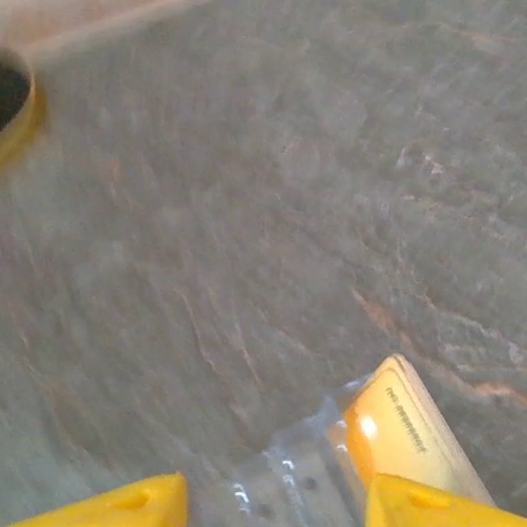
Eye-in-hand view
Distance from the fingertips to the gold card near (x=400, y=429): 4.0 inches.
